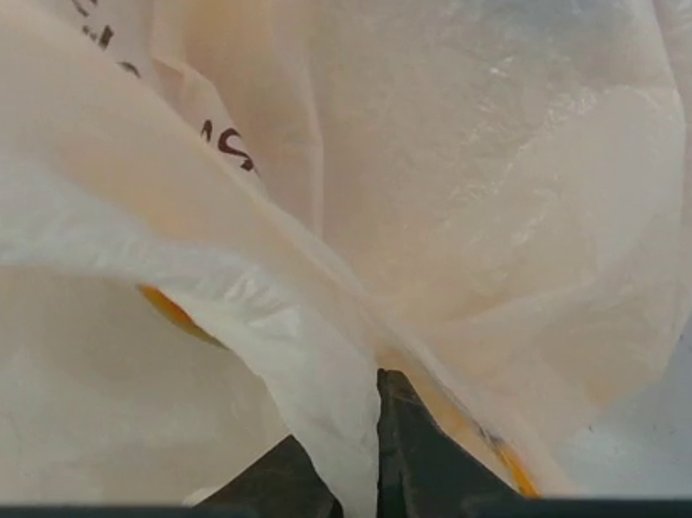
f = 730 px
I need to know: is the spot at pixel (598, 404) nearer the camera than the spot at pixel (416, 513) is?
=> Nope
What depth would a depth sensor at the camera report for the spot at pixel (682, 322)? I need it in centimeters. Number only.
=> 20.0
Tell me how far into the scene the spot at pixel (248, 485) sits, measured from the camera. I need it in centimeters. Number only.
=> 8.5
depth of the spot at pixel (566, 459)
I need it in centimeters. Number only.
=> 21.4
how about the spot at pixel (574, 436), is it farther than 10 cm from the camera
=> Yep
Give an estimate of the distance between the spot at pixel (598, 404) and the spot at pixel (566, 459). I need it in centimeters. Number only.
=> 2.0
